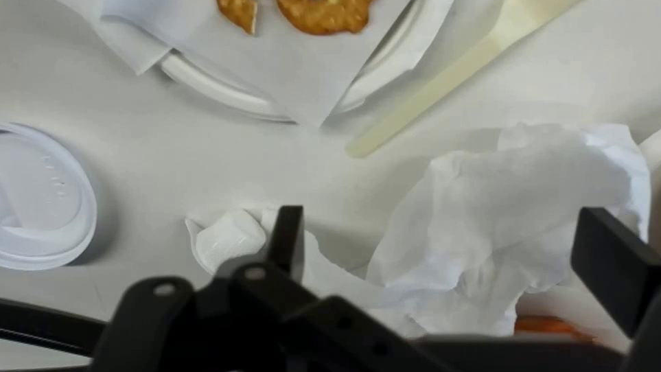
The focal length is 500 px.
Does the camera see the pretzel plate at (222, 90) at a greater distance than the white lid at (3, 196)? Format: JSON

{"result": false}

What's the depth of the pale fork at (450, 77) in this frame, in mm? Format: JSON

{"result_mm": 233}

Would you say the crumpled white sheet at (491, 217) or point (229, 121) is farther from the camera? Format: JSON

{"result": "point (229, 121)"}

